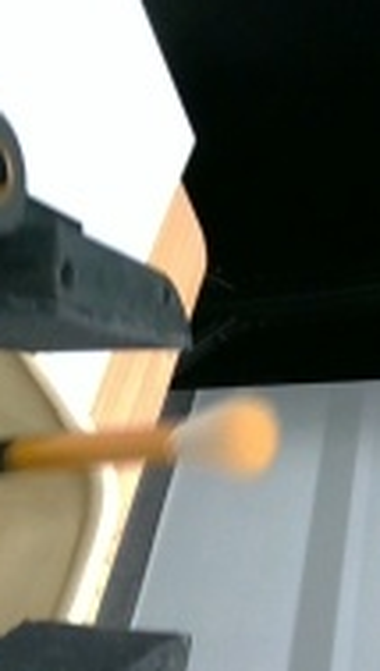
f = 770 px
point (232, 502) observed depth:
5.3 ft
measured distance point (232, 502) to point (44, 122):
4.3 ft
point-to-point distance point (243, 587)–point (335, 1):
3.4 ft
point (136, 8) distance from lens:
1.7 ft
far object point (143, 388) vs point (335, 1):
point (335, 1)
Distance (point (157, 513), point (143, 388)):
4.0 ft
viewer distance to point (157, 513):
5.5 ft
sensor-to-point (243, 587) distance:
4.8 ft
